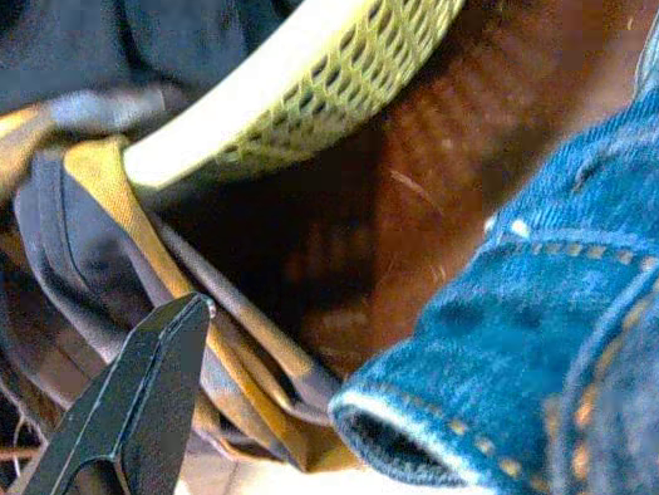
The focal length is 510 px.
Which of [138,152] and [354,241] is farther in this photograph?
[354,241]

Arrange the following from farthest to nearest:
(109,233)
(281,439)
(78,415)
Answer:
(281,439), (109,233), (78,415)

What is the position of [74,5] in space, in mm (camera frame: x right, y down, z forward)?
(-88, -84, 174)

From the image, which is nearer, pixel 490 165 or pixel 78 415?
pixel 78 415

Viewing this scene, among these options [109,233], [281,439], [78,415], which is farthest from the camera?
[281,439]

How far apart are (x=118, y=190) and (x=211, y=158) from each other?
0.03 metres

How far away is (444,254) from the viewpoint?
0.744 feet

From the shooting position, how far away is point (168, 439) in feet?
0.27

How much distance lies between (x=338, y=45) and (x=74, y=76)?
9.0 centimetres

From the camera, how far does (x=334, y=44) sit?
0.14m

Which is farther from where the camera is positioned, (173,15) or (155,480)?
(173,15)

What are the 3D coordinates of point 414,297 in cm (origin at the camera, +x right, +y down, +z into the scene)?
(3.8, 2.2, 23.0)

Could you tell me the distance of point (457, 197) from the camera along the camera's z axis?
228 mm

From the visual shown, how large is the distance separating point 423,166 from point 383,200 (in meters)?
0.03

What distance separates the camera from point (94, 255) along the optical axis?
0.15 meters

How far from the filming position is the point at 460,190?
0.747ft

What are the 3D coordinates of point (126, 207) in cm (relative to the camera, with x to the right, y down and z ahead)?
(-5.8, -1.1, 14.4)

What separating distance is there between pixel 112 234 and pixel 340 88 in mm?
86

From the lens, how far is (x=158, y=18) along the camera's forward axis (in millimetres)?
169

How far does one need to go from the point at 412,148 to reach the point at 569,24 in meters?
0.08

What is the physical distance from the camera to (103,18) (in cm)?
16.8

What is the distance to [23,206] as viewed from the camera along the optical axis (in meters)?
0.16

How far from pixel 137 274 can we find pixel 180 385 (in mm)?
72
